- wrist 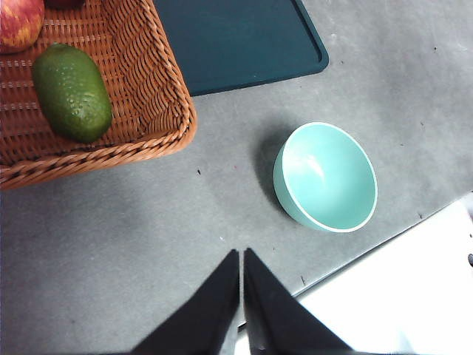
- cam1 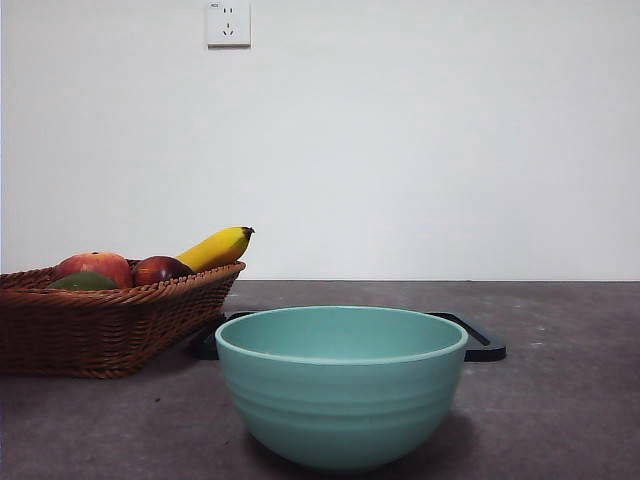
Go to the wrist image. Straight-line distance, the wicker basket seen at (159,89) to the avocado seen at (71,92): eight centimetres.
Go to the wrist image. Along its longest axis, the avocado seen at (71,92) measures eight centimetres.
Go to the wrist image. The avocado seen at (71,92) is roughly five centimetres across.
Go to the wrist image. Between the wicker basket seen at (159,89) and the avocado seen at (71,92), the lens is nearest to the avocado.
